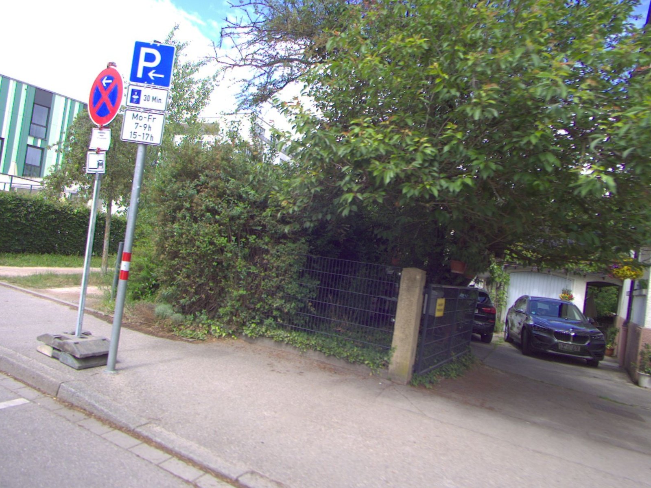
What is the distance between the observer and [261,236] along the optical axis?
6.23 meters

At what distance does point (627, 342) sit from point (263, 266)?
10.5 m

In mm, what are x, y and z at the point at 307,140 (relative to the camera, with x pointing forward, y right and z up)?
(3656, -163, 895)

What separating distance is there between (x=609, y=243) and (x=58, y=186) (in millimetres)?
10578

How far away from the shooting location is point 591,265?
545cm

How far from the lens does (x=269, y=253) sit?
606 centimetres

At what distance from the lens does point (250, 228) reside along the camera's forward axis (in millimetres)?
6038

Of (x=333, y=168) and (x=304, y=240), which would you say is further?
(x=304, y=240)

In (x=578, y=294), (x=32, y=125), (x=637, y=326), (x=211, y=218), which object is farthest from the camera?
(x=32, y=125)

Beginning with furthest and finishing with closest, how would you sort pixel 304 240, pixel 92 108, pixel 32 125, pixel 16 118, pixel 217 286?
pixel 32 125, pixel 16 118, pixel 304 240, pixel 217 286, pixel 92 108

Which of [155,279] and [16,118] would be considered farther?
[16,118]

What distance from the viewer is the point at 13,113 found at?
31.6m

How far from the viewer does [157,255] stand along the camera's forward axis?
21.0 ft

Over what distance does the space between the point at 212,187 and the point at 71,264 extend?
29.8ft

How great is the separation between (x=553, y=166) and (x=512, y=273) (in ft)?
45.9

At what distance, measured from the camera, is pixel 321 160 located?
13.7ft

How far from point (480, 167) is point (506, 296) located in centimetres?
1411

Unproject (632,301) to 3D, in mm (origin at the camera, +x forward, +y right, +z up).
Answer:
(10873, 8313, -1505)

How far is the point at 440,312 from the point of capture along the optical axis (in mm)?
5686

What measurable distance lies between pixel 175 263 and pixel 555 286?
1466 centimetres

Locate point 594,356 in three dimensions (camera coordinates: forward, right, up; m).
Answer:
(9.82, 6.60, -2.67)

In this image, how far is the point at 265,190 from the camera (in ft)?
19.2
